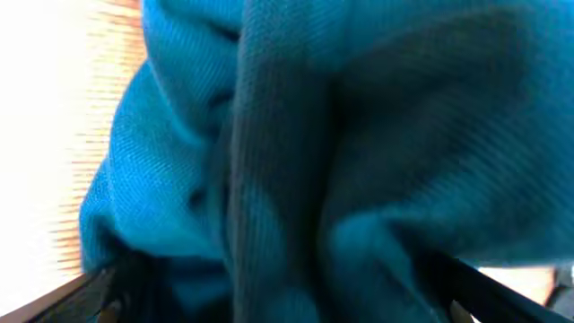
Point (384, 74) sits 8.6 cm from the camera.
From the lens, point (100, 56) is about 8.8 cm away.
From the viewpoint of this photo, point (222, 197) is 8.7 cm away.
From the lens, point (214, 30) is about 8.6 cm away.
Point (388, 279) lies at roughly 8.3 cm from the camera.
